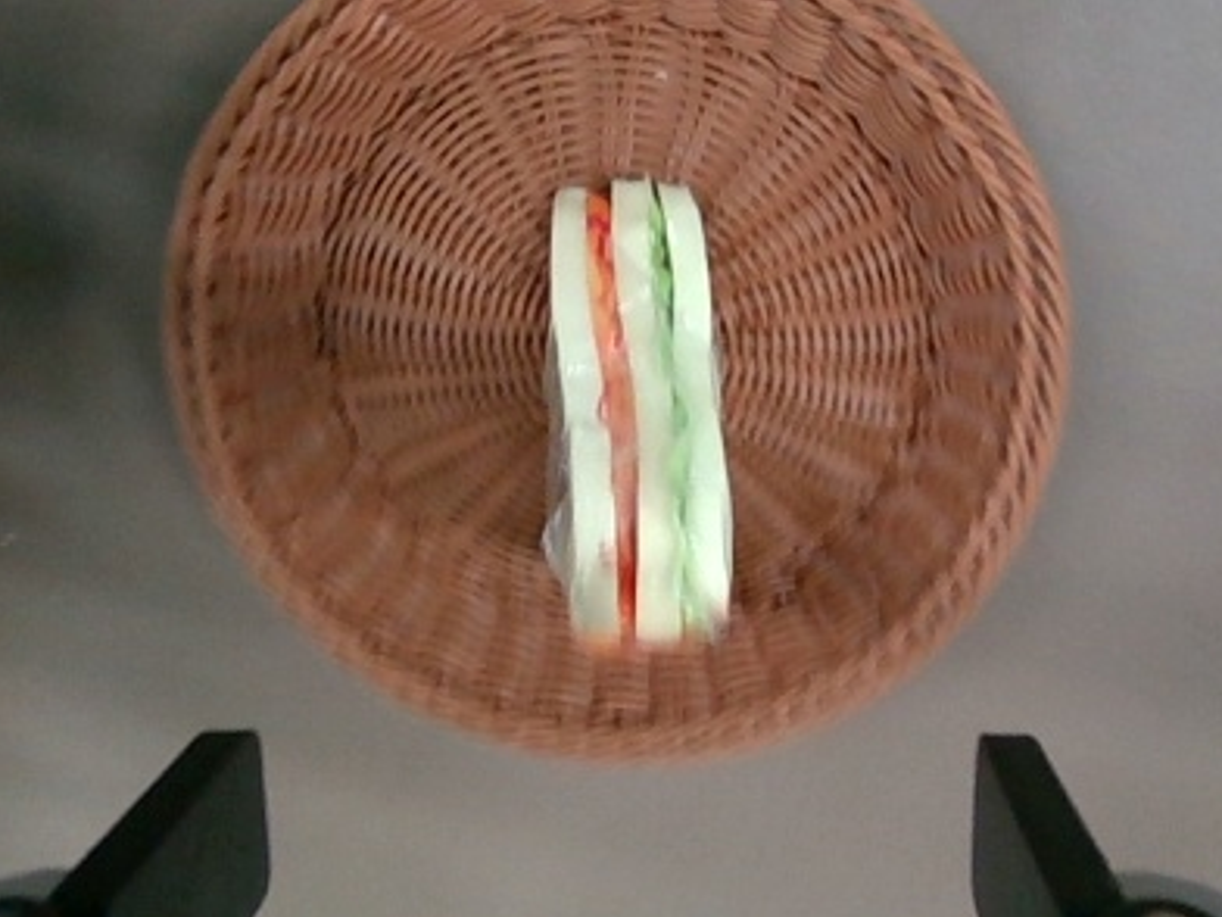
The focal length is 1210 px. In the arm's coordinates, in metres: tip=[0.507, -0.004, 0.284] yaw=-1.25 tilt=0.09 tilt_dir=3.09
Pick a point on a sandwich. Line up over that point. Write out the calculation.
Sandwich: pixel (640, 419)
Spot straight below the gripper: (699, 352)
Offset right in the picture: about -0.017 m
Offset up in the picture: about -0.016 m
Picture right, in the arm's axes = (cos(yaw), sin(yaw)) = (cos(-1.25), sin(-1.25)) = (0.315, -0.949)
Picture up, in the arm's axes = (-sin(yaw), cos(yaw)) = (0.949, 0.315)
Move = offset right * picture right + offset up * picture up = -0.017 * (0.315, -0.949) + (-0.016) * (0.949, 0.315) = (-0.021, 0.011) m
New position = tip + move = (0.507, -0.004) + (-0.021, 0.011) = (0.486, 0.007) m
Distance to move = sqrt((-0.021)^2 + 0.011^2) = 0.024 m
Lined up to begin with (within 0.02 m)? 0.024 >= 0.02, so no
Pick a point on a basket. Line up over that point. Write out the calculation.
Basket: pixel (338, 316)
Spot straight below the gripper: (699, 352)
Offset right in the picture: about -0.134 m
Offset up in the picture: about -0.001 m
Picture right, in the arm's axes = (cos(yaw), sin(yaw)) = (cos(-1.25), sin(-1.25)) = (0.315, -0.949)
Picture up, in the arm's axes = (-sin(yaw), cos(yaw)) = (0.949, 0.315)
Move = offset right * picture right + offset up * picture up = -0.134 * (0.315, -0.949) + (-0.001) * (0.949, 0.315) = (-0.043, 0.127) m
New position = tip + move = (0.507, -0.004) + (-0.043, 0.127) = (0.464, 0.123) m
Distance to move = sqrt((-0.043)^2 + 0.127^2) = 0.134 m
Lined up to begin with (within 0.02 m)? 0.134 >= 0.02, so no
